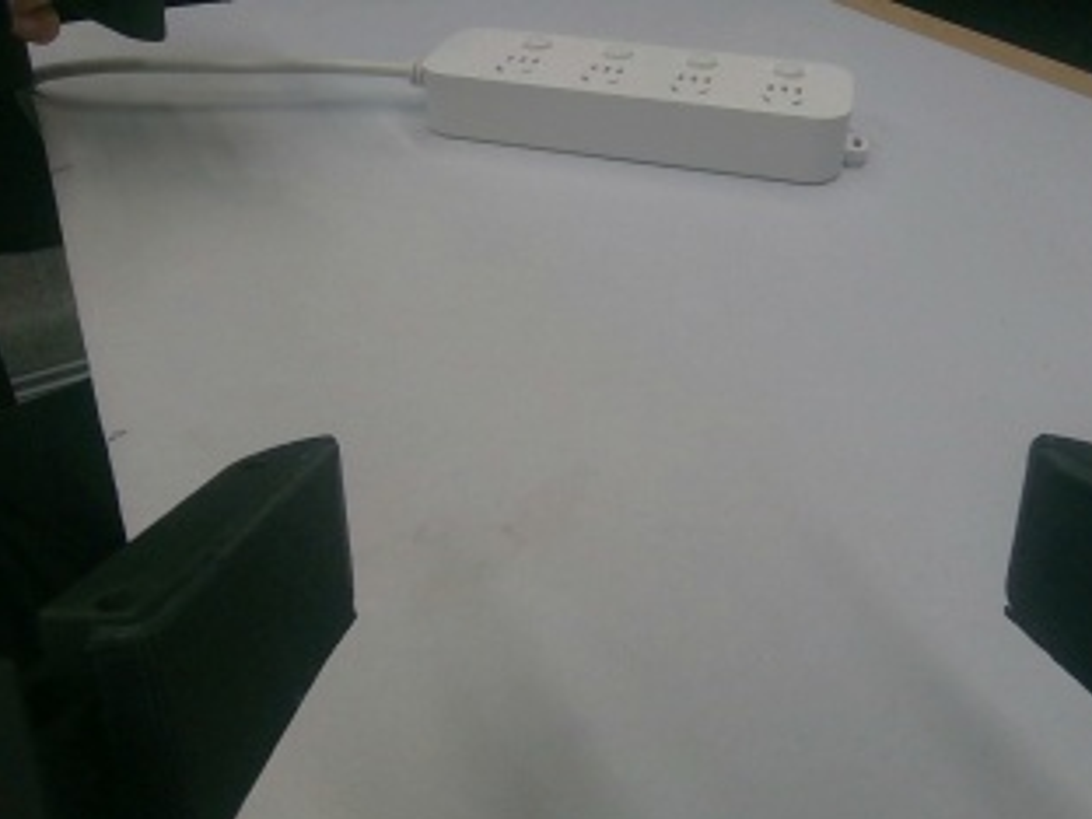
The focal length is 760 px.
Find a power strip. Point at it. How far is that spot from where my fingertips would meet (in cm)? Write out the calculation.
Where the fingertips would meet: at (657, 463), depth ~ 11.2 cm
Power strip: at (743, 113), depth ~ 32.8 cm
Ahead = object depth - fingertip depth = 32.8 - 11.2 = 21.6 cm
Right of the fingertips ~ 5.4 cm
Down from the fingertips ~ -13.9 cm
Distance = sqrt(ahead**2 + right**2 + down**2) = sqrt(21.6**2 + 5.4**2 + (-13.9)**2) = 26.2 cm
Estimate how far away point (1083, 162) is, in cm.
37.2
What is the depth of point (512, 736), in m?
0.160
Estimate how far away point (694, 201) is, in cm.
33.0
